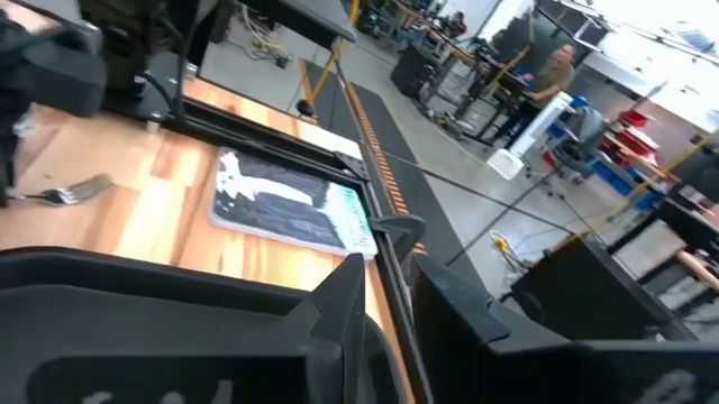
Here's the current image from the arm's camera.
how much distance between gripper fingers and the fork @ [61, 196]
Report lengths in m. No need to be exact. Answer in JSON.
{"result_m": 0.36}

